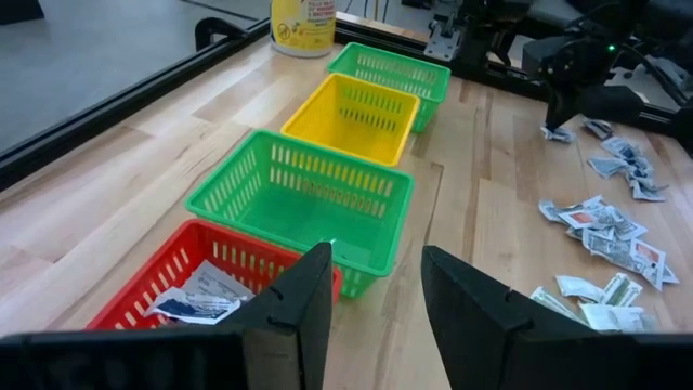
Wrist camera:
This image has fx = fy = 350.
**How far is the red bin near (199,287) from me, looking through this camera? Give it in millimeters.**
238 millimeters

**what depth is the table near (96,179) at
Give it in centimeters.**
32.7 centimeters

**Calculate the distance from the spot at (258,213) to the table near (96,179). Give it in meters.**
0.157 meters

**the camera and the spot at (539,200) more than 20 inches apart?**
no

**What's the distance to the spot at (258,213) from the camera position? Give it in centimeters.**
32.2 centimeters

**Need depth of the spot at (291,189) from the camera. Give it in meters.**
0.343 meters

